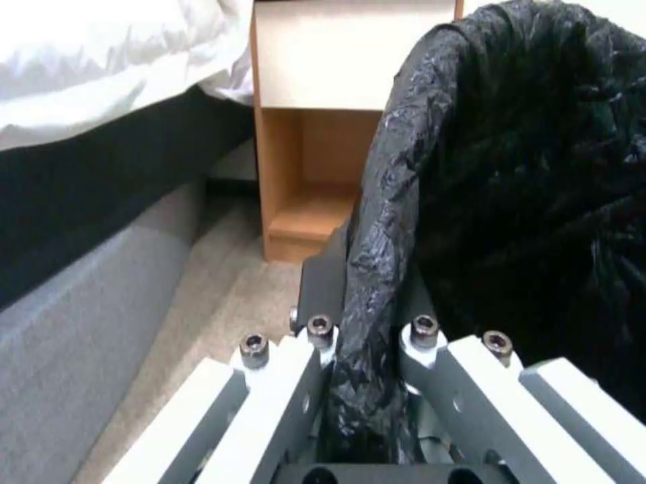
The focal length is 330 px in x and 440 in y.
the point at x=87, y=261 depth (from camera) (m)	0.419
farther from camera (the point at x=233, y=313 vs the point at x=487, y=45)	point at x=233, y=313
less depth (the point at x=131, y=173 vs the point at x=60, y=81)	point at x=60, y=81
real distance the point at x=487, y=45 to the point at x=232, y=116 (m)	0.678
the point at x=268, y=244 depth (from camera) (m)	0.787
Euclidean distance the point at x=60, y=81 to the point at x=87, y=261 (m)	0.185
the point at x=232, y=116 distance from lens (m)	0.744
